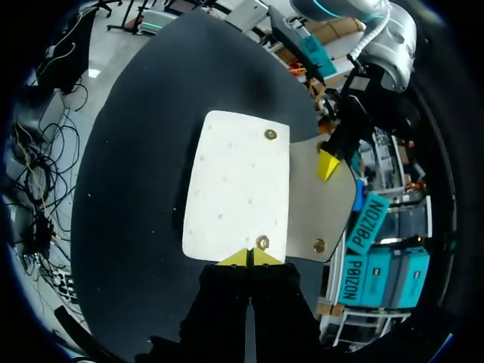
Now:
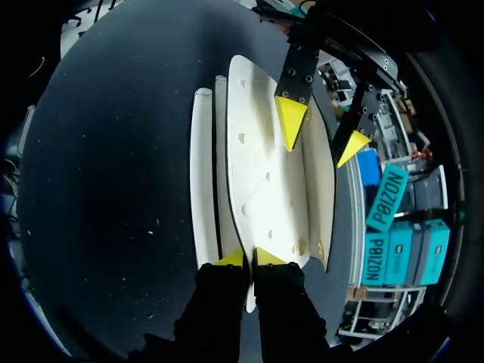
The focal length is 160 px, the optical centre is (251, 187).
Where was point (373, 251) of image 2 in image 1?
[351, 272]
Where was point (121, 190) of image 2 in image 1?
[163, 184]
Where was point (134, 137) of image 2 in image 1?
[173, 156]
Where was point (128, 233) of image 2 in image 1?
[162, 207]
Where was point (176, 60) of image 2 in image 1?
[198, 107]
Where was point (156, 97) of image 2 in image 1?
[185, 133]
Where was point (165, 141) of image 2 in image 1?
[189, 162]
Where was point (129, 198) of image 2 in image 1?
[167, 189]
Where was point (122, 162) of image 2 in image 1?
[165, 169]
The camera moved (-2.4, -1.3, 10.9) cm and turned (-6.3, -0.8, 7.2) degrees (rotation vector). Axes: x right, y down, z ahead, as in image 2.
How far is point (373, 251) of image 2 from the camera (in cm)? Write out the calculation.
Match in image 1: (351, 272)
Lens distortion: too large to triangulate
Estimated depth ≈ 66.1 cm
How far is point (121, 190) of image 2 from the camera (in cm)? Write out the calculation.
Match in image 1: (163, 184)
Lens distortion: too large to triangulate
Estimated depth ≈ 8.9 cm
